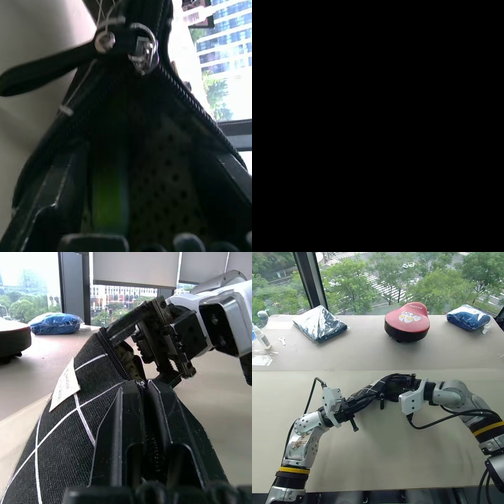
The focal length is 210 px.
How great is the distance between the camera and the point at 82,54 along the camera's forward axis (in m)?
0.07

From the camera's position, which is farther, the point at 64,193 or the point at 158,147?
the point at 158,147

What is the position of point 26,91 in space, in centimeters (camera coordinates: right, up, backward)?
(-4.2, 1.4, -8.5)

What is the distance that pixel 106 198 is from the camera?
8.3 cm

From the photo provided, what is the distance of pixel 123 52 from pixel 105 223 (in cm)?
6.4

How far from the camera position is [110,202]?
0.274ft

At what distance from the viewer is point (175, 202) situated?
0.281ft

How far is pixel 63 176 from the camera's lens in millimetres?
62

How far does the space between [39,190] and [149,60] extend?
2.15 inches

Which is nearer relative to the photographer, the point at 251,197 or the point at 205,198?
the point at 251,197

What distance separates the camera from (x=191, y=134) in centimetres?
8.5

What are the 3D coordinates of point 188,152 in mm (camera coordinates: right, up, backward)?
(26, -11, -87)

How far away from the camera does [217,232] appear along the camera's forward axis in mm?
71

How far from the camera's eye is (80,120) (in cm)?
7.5

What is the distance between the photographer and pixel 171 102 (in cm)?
8.2

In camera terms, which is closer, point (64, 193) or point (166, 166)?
point (64, 193)

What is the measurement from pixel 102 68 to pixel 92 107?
0.01 m

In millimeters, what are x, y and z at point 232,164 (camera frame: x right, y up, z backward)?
(36, -13, -71)
